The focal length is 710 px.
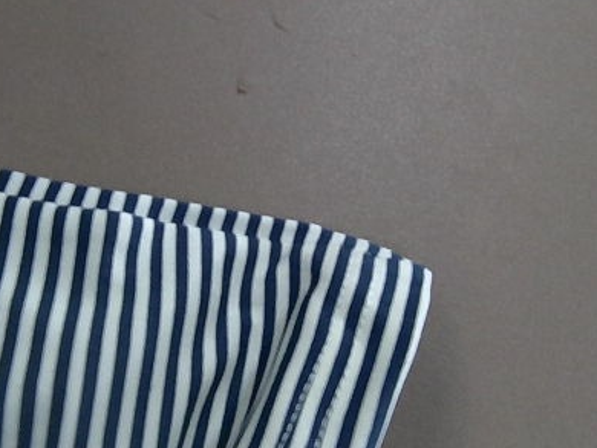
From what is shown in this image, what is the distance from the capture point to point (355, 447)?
0.500ft

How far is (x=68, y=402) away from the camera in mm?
150

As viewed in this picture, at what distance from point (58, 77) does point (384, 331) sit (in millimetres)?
101

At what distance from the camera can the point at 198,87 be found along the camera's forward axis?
185mm

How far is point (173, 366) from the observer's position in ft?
0.521

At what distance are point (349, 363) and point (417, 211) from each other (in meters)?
0.055

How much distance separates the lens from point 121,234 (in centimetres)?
16.3

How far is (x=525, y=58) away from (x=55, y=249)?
0.466ft

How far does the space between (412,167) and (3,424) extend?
12.3 centimetres

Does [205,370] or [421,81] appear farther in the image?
[421,81]

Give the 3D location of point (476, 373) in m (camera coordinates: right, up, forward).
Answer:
(0.047, -0.040, 0.191)

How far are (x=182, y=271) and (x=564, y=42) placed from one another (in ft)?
0.434

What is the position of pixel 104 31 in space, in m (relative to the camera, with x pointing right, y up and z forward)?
(-0.050, 0.049, 0.181)

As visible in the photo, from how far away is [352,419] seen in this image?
154 mm

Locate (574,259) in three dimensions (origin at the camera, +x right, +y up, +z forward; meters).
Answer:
(0.076, -0.010, 0.206)

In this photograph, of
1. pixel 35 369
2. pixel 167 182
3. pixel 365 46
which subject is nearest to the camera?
pixel 35 369

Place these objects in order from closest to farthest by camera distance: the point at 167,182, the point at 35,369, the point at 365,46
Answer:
the point at 35,369 < the point at 167,182 < the point at 365,46

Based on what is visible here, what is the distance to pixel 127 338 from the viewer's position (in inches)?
6.19

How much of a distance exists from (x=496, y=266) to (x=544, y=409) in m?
0.040

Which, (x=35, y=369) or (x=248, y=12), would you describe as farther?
(x=248, y=12)

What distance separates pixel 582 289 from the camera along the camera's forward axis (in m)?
0.205

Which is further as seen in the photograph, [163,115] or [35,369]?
[163,115]

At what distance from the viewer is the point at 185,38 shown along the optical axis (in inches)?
7.36
